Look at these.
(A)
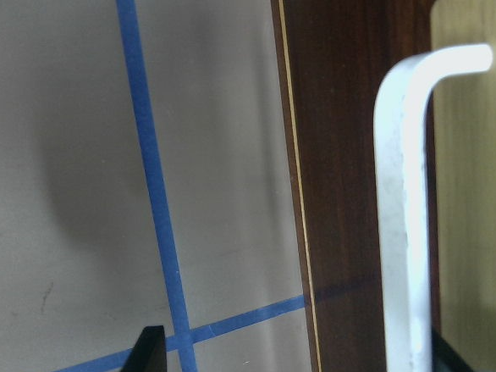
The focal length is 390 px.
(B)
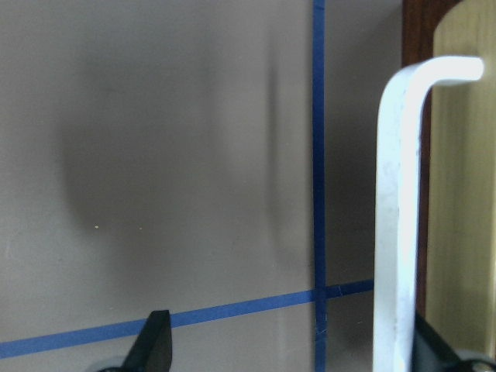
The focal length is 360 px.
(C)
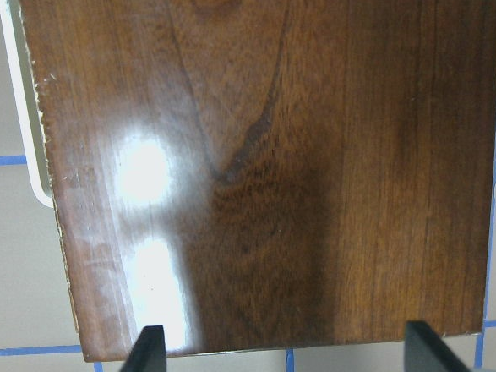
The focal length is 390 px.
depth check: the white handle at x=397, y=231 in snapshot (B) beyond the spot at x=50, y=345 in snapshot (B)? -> No
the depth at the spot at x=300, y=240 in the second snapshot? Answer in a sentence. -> The depth is 11.0 inches.
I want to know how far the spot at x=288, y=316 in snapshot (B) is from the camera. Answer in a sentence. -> Its depth is about 11.1 inches.
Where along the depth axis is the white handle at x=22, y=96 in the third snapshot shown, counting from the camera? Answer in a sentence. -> I'd estimate 10.8 inches.
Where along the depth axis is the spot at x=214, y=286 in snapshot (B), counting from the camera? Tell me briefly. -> Estimated at 10.2 inches.
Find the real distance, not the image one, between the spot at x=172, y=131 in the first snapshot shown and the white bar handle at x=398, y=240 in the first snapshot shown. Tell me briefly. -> roughly 6.3 inches
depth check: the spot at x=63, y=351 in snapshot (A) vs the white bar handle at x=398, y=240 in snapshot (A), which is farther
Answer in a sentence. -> That would be the spot at x=63, y=351 in snapshot (A).
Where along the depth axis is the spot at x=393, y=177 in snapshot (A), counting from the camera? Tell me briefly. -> About 4.4 inches from the camera.
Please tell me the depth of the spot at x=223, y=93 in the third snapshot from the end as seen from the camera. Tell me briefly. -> 9.7 inches, roughly.
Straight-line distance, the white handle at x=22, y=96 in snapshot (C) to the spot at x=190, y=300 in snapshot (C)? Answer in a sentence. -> That's roughly 7.2 inches.
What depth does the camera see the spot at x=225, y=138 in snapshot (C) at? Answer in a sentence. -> It's about 9.1 inches away.
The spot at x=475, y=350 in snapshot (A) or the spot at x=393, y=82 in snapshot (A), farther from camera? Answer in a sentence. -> The farther one is the spot at x=475, y=350 in snapshot (A).
